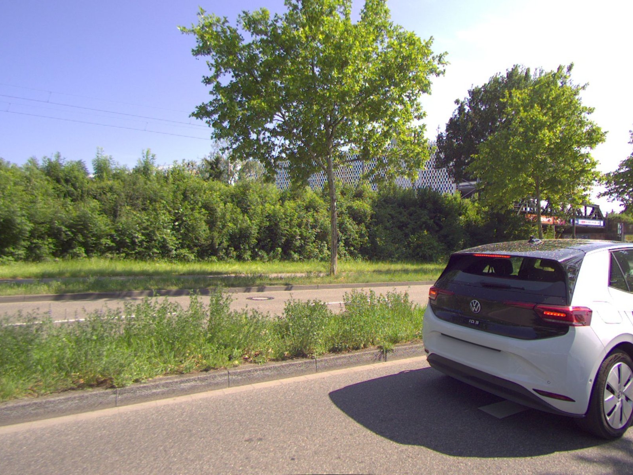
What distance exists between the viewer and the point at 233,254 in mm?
24710

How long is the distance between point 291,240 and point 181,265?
326 inches

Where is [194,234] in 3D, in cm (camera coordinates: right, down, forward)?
(-742, -19, 2418)

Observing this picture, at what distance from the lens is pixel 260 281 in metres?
12.9

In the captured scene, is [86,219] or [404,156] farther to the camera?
[86,219]

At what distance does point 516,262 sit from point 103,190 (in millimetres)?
27054

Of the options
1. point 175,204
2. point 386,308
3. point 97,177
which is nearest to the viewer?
point 386,308

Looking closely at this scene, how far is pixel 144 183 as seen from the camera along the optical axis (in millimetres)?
26546

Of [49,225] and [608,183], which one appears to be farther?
[608,183]

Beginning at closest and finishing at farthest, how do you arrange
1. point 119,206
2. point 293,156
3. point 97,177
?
1. point 293,156
2. point 119,206
3. point 97,177

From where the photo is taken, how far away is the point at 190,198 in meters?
26.2

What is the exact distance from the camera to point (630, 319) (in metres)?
3.08

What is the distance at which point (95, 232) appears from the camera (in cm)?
2183

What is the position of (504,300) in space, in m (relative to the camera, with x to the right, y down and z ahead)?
(1.47, 0.48, 2.99)

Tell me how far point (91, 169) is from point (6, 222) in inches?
370

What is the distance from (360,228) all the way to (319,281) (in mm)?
17966

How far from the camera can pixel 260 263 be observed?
21715mm

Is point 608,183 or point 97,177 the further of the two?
point 608,183

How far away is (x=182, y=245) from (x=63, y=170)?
369 inches

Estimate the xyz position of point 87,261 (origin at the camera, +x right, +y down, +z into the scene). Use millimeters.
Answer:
(-11430, 1127, 20064)

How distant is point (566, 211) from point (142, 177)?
35596mm

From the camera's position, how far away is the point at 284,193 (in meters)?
29.0

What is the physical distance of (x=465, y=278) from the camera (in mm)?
3296
